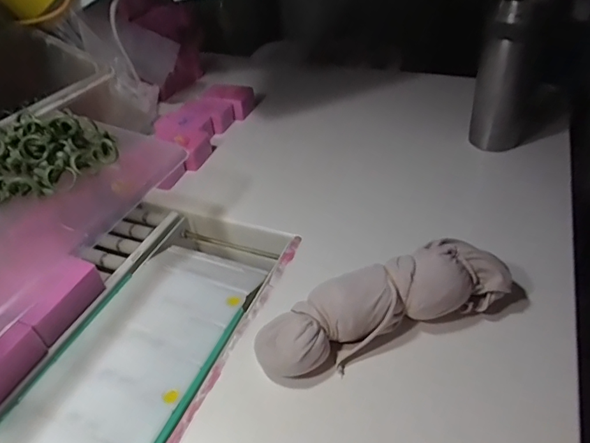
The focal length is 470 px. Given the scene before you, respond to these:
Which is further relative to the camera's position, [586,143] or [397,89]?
[586,143]

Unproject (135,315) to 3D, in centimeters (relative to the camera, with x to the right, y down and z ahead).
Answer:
(-13.7, 8.1, 40.2)

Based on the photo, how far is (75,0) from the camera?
0.55 metres

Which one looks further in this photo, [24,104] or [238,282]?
[24,104]

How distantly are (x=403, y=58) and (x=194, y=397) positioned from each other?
2.858 feet

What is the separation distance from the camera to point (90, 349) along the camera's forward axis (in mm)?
378

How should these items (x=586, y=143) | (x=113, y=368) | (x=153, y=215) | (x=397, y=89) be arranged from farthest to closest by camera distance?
1. (x=586, y=143)
2. (x=397, y=89)
3. (x=153, y=215)
4. (x=113, y=368)

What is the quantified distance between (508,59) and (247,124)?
0.34m

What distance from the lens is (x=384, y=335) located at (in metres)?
0.37

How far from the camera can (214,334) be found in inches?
15.24

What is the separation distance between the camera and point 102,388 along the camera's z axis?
13.92 inches

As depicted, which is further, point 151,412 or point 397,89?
point 397,89

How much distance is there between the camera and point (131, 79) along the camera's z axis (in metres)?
0.63

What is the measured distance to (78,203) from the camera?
39.2 centimetres

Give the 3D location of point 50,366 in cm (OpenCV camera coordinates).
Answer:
(-19.3, 11.5, 37.1)

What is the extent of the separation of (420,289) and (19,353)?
0.32m

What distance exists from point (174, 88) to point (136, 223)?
0.32 metres

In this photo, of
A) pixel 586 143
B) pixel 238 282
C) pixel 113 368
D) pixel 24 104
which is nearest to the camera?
pixel 113 368

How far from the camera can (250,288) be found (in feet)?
1.40

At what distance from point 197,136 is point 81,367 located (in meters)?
0.32

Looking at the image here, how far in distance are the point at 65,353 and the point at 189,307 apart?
103 mm

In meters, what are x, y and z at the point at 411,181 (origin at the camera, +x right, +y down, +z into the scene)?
(0.181, -0.062, 0.729)

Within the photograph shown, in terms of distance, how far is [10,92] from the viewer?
1.915 ft
